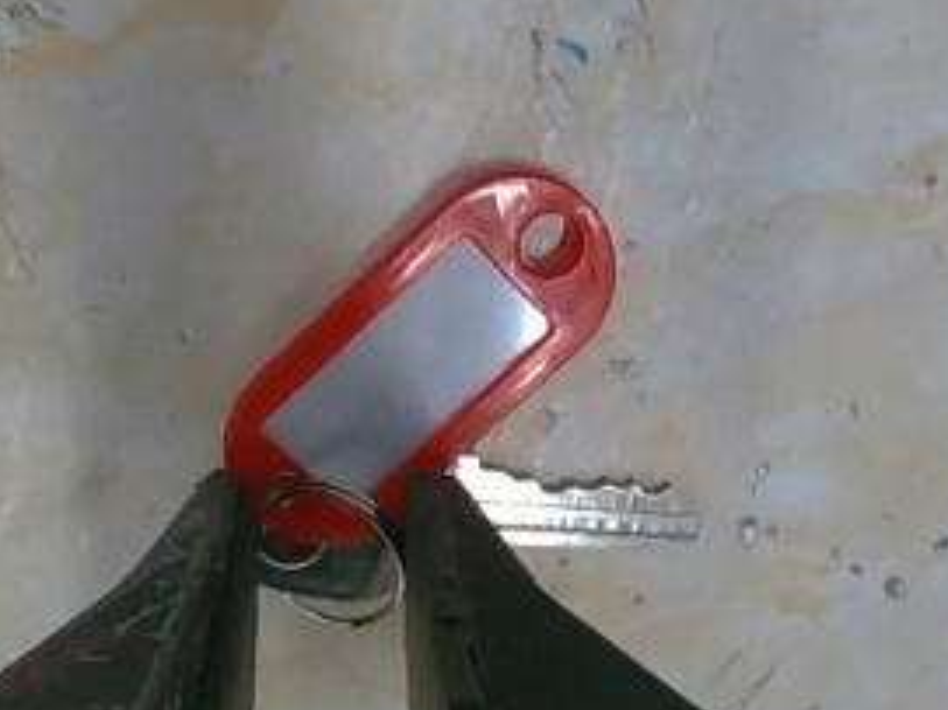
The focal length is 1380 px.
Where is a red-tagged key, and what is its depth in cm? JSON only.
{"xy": [491, 292], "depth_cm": 14.5}
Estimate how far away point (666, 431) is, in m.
0.155
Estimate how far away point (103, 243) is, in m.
0.141
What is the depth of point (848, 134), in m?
0.146
